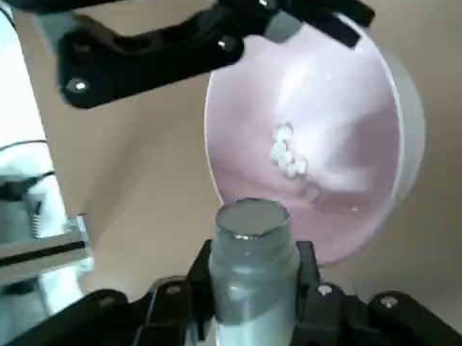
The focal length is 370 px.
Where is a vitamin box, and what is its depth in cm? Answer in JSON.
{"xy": [255, 292], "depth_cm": 11.6}
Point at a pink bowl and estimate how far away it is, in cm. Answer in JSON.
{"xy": [302, 123], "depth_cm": 21.1}
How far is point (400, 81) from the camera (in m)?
0.139
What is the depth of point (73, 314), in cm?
9.8
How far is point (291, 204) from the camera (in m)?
0.208
